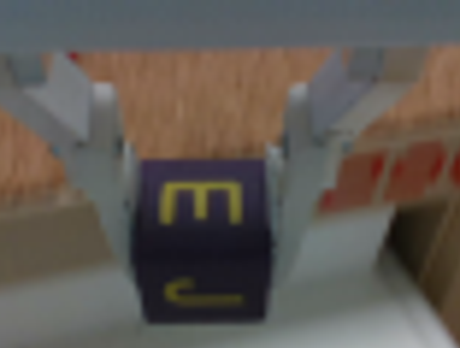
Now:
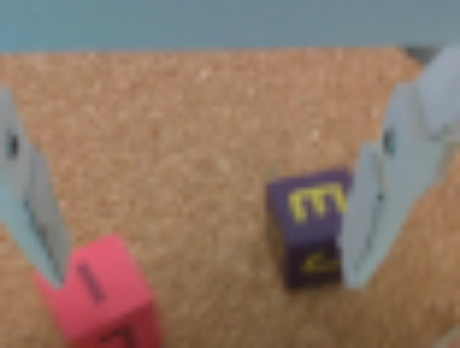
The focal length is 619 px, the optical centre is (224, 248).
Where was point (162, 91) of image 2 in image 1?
out of view
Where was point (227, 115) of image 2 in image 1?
out of view
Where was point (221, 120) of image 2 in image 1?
out of view
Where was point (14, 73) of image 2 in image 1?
out of view
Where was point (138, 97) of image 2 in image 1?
out of view
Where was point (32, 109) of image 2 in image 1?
out of view
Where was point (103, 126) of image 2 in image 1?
out of view
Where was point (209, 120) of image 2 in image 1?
out of view
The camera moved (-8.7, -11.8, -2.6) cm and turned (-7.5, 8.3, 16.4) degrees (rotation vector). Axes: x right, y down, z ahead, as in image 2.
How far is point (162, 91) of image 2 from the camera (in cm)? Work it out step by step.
Same point in image 1: out of view, so can't triangulate
Depth by eye ≈ 32.1 cm
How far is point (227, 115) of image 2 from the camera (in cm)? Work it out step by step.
Same point in image 1: out of view, so can't triangulate
Depth by eye ≈ 31.1 cm
